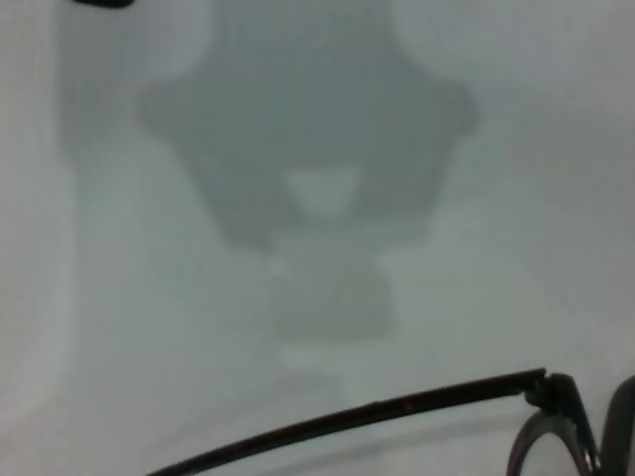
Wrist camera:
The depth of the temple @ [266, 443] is 22.5 cm.
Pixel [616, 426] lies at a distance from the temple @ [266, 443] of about 8.9 cm.
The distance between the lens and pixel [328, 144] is 26.0 cm.
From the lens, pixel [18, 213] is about 24.0 cm away.
